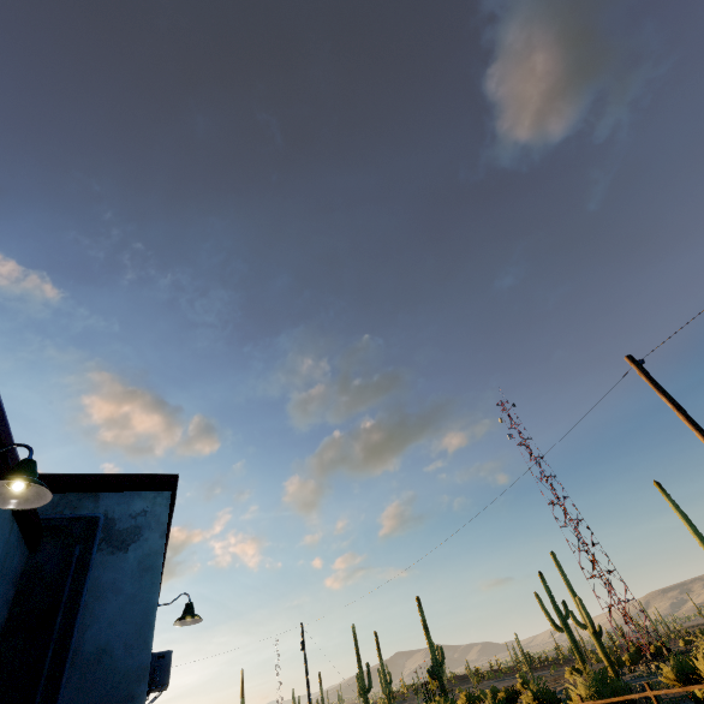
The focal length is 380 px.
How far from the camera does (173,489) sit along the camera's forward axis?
6.15m

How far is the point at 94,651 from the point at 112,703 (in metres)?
0.59

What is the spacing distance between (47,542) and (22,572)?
15.2 inches

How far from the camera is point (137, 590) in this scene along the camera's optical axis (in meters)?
5.13

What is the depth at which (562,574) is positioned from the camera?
35.7 m

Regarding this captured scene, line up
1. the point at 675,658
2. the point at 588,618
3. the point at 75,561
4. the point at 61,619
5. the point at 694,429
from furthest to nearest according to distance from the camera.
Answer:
1. the point at 588,618
2. the point at 675,658
3. the point at 694,429
4. the point at 75,561
5. the point at 61,619

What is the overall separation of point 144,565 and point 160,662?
12.8ft

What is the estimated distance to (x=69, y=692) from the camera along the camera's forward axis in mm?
4282

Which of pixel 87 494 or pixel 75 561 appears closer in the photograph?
pixel 75 561

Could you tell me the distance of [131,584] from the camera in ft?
16.9

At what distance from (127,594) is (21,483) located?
311cm

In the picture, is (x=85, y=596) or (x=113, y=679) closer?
(x=113, y=679)

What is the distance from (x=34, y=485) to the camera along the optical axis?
2.96m

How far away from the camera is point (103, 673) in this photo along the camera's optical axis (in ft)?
14.7

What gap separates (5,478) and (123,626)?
3.32 meters

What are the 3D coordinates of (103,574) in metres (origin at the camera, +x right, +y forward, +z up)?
(-3.30, 5.12, -2.97)

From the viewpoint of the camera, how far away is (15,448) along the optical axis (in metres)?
3.88

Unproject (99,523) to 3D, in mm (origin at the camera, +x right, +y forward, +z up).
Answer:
(-3542, 5397, -2406)

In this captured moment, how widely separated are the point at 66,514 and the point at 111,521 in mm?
563

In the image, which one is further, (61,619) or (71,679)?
(61,619)

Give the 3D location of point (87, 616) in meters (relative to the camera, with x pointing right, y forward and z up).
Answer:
(-3.28, 4.77, -3.29)

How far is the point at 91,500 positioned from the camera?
18.6ft

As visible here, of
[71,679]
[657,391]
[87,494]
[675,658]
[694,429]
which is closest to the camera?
[71,679]
